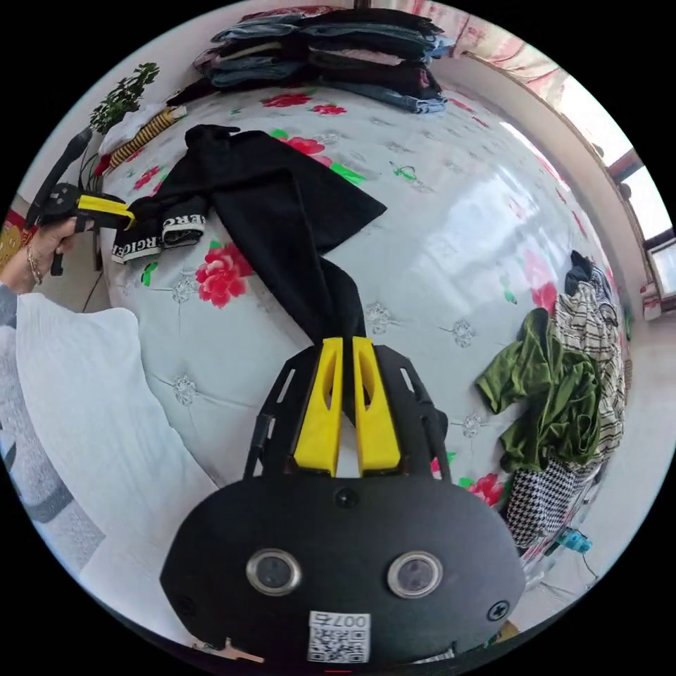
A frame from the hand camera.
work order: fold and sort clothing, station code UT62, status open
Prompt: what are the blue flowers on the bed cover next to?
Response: the big flowers on the bed cover are actually red or pink, not blue, and they have green leaves beside them.

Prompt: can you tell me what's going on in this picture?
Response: a black and yellow gripper is holding part of a black garment on a flower-patterned bed, with a second gripper held by hand at the left and other clothes piled around.

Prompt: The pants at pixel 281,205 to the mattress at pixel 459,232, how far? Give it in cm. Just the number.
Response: 27.6

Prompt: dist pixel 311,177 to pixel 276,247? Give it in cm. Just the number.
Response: 14.1

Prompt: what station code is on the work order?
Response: the station code is UT62.

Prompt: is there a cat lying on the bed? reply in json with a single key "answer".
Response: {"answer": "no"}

